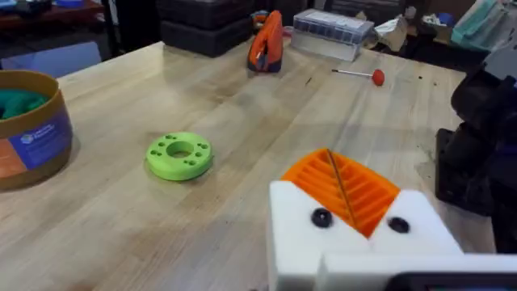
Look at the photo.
So which is further, the lime green disc @ x=178, y=154 or the bucket @ x=36, y=132?
lime green disc
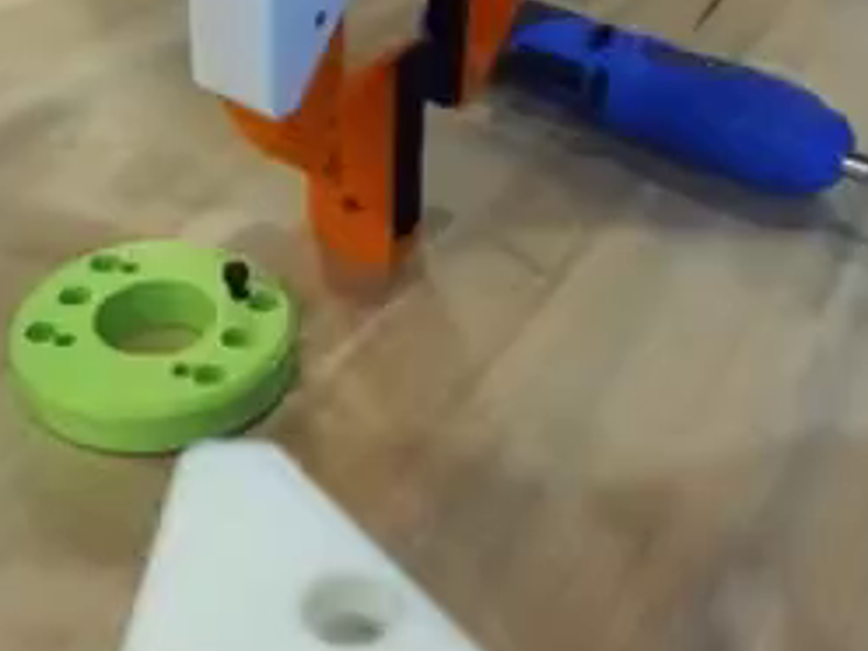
So which is further, the blue screwdriver @ x=722, y=117 or the lime green disc @ x=155, y=330?
blue screwdriver
